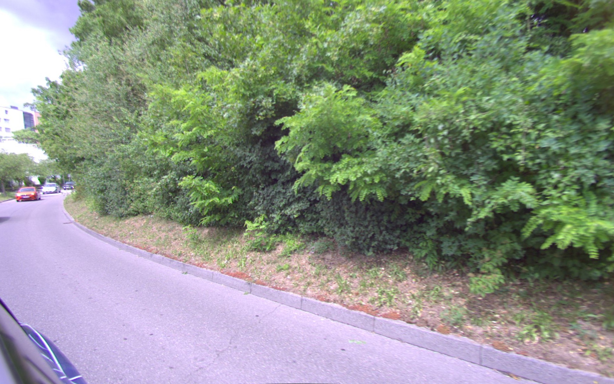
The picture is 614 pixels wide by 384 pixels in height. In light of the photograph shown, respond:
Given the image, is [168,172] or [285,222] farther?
[168,172]

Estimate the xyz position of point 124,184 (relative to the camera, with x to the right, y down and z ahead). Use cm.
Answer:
(-593, -22, 1065)

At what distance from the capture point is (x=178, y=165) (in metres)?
7.33

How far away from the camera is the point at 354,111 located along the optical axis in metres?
3.74

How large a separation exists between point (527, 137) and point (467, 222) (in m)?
1.07

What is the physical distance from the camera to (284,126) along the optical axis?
5.39m

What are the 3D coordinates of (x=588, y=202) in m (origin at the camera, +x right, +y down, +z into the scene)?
(2.14, 0.08, 2.38)

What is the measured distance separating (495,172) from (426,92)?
2.91 feet

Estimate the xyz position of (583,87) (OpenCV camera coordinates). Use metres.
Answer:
(2.41, -0.86, 2.74)

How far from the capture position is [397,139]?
356 cm

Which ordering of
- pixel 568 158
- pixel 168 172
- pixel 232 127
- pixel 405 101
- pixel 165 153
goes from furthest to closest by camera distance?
pixel 168 172, pixel 165 153, pixel 232 127, pixel 405 101, pixel 568 158

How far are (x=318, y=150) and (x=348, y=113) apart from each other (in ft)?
3.41

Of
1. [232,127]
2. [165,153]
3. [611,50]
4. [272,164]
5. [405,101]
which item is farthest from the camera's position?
[165,153]

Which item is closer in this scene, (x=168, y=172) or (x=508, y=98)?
(x=508, y=98)

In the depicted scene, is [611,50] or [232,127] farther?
[232,127]

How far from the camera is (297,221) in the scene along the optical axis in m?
5.60

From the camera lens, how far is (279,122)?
16.0 ft

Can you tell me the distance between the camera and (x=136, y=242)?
26.4 feet

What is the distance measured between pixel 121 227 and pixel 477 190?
10050 mm

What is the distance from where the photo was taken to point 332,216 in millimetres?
4703

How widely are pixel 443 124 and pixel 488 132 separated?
15.0 inches

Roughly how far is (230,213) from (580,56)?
5491 mm

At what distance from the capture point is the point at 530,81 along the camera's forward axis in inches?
107
